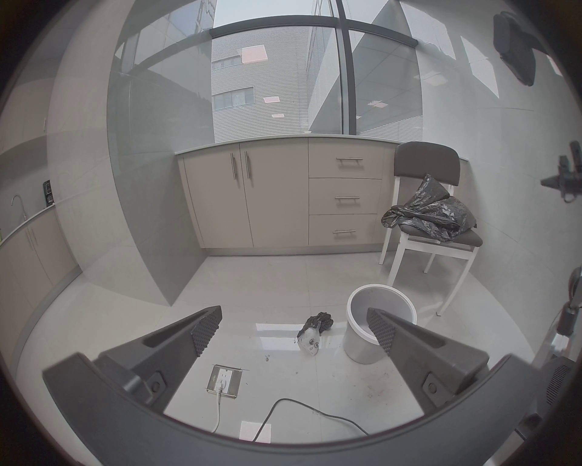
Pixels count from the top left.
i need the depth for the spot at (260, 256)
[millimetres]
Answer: 1152 millimetres or so.
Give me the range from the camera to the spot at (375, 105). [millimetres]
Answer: The depth is 1017 millimetres.
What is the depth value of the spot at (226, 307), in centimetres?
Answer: 73.8 centimetres.
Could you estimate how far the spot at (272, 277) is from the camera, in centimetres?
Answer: Approximately 94.9 centimetres.
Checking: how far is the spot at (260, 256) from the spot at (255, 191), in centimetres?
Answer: I get 49.4 centimetres.
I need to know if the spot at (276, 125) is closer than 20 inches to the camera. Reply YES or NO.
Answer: NO
